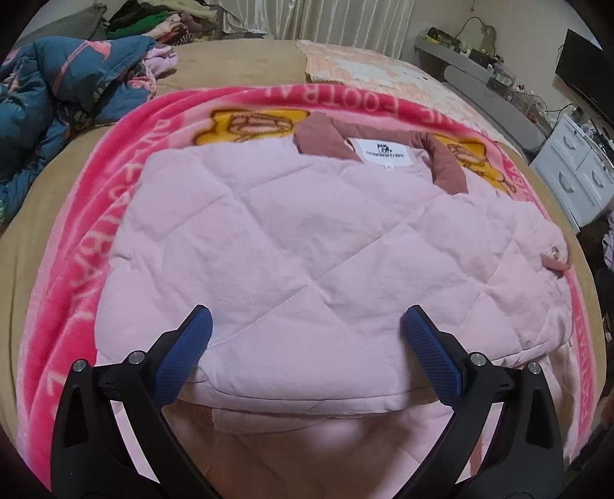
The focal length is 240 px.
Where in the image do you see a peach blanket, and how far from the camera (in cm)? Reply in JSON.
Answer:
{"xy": [376, 73], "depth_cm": 67.2}

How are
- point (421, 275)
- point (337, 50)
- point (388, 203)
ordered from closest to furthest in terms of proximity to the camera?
1. point (421, 275)
2. point (388, 203)
3. point (337, 50)

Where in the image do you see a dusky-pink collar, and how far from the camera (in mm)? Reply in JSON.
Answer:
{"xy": [318, 134], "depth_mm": 249}

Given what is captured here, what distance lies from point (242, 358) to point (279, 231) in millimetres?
72

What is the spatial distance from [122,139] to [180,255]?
0.318 meters

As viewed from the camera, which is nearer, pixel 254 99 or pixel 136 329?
pixel 136 329

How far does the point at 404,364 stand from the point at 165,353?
0.104m

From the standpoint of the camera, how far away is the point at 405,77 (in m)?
0.734

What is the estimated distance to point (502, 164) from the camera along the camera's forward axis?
1.268ft

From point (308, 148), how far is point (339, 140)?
1.52 inches

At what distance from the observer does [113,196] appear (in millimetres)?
213

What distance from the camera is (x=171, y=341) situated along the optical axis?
0.249 feet

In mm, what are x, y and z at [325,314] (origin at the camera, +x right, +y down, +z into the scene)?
(9, 34, 112)

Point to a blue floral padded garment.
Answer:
[50,96]

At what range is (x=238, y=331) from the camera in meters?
0.106

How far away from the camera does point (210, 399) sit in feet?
0.289

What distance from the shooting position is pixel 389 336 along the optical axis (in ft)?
0.351

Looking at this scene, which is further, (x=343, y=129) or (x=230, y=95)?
(x=230, y=95)

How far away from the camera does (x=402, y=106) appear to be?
392mm

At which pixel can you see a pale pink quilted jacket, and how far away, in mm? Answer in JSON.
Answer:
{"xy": [291, 230], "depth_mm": 136}

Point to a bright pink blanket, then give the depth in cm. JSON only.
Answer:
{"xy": [126, 184], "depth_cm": 22.5}

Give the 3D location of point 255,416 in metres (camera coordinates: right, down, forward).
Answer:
(-0.027, 0.089, 0.097)
